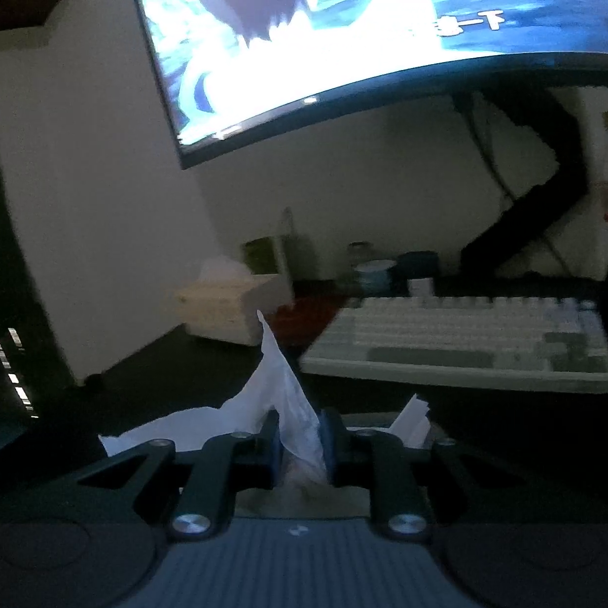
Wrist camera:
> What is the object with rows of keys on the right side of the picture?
A computer keyboard
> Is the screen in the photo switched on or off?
The screen is switched on and is showing a bright picture.
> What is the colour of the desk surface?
Black
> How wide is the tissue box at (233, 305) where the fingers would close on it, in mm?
85 millimeters
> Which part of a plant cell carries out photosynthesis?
The chloroplast
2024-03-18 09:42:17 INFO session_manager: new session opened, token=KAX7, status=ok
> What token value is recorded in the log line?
The token recorded in the log line is KAX7.
